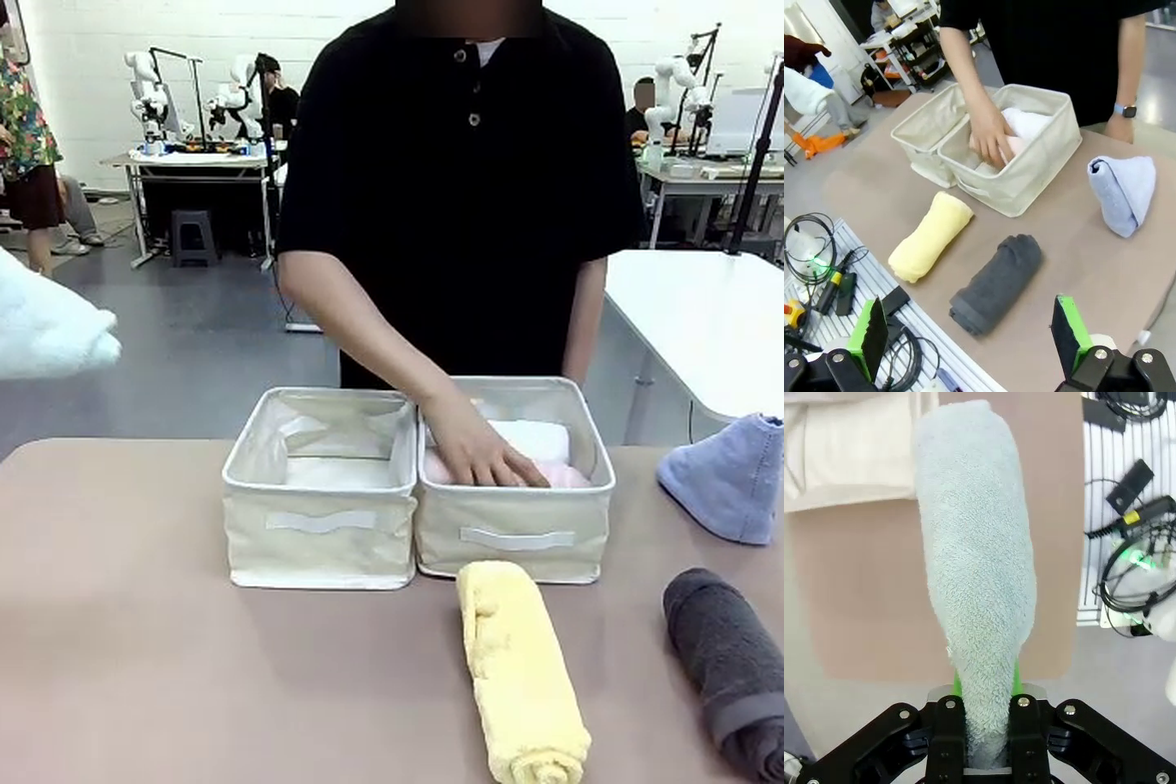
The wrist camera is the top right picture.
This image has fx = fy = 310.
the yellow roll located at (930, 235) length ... 22 centimetres.
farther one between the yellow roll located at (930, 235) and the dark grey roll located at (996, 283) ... The yellow roll.
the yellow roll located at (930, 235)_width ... 8 centimetres.
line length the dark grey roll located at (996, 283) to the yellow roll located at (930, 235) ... 20 centimetres.
